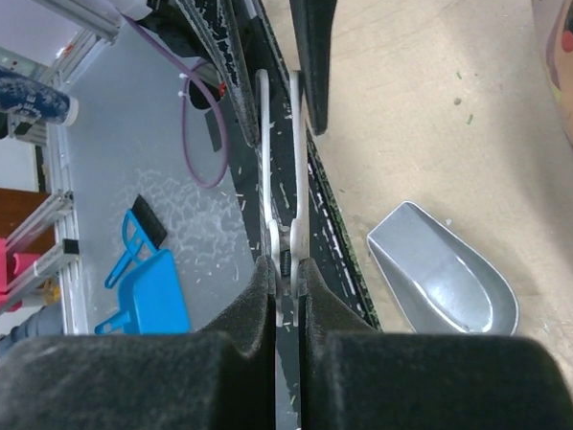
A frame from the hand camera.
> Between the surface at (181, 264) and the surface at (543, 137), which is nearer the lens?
surface at (543, 137)
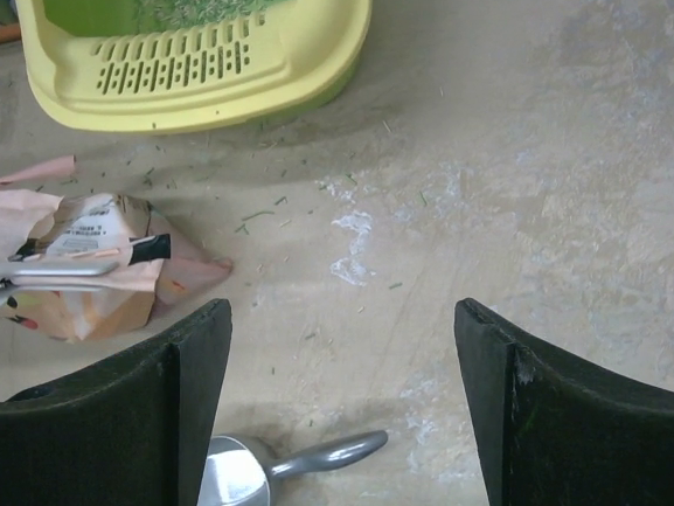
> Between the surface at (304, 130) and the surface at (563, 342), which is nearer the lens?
surface at (563, 342)
